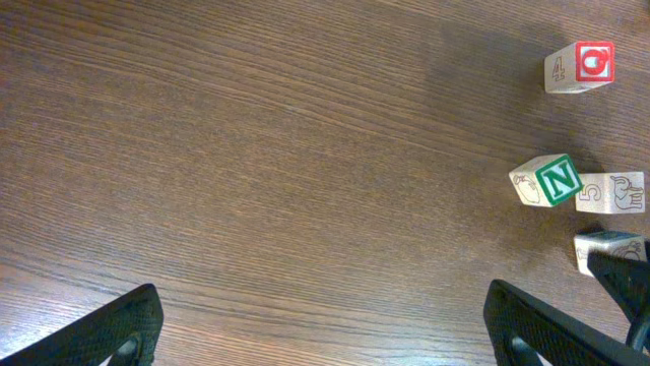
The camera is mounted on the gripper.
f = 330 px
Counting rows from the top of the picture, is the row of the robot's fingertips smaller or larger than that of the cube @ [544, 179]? Larger
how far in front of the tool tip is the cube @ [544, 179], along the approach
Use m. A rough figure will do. 0.14 m
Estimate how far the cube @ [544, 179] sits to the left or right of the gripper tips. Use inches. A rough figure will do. Right: 6 in
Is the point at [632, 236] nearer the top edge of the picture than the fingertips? Yes
